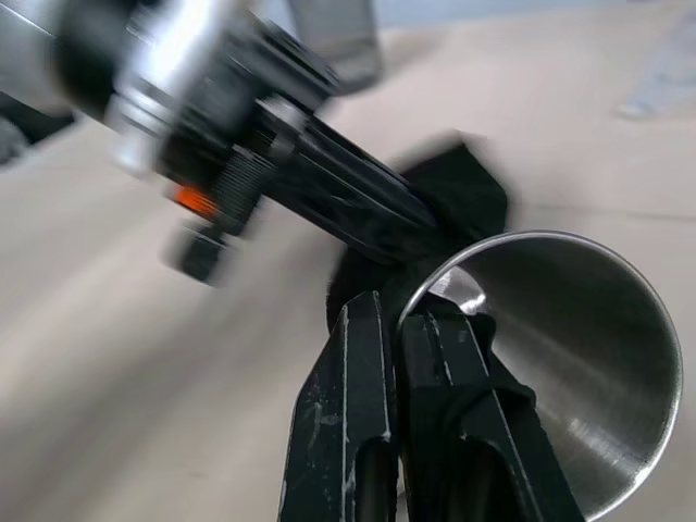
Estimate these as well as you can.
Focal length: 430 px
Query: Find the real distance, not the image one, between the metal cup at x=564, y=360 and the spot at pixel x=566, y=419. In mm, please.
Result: Around 15 mm.
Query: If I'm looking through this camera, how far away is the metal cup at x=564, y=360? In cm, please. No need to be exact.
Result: Its depth is about 11 cm.
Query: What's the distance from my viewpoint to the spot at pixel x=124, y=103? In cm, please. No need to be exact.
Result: Roughly 12 cm.
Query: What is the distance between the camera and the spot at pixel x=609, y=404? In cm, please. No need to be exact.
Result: Depth: 10 cm.
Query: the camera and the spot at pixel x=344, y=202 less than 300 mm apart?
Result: yes
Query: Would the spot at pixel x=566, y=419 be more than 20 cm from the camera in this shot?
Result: no
